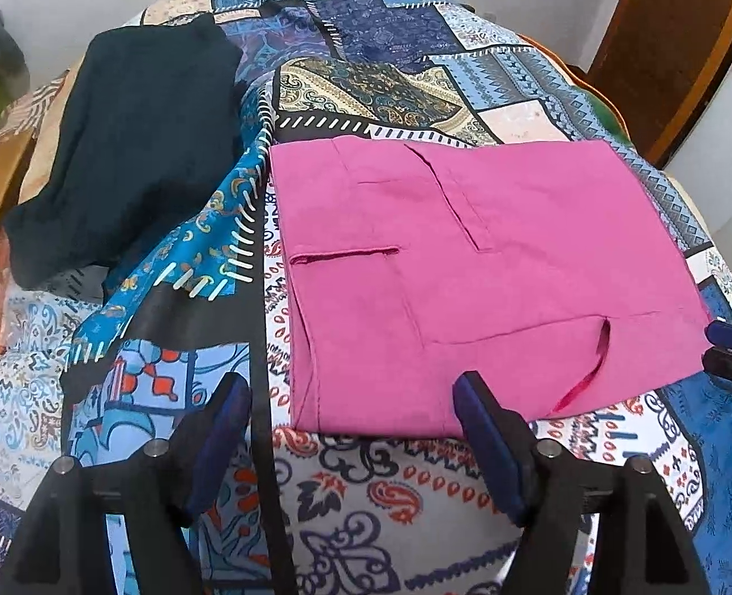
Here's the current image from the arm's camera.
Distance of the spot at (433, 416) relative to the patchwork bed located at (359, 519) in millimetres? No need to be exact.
43 mm
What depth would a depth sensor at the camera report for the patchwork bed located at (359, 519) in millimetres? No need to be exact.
87 mm
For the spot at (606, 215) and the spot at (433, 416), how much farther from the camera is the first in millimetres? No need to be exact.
105 mm
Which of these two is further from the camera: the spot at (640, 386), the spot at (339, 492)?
the spot at (640, 386)
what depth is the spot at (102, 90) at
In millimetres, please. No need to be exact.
238 mm
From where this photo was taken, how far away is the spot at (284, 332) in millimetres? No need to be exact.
141 mm
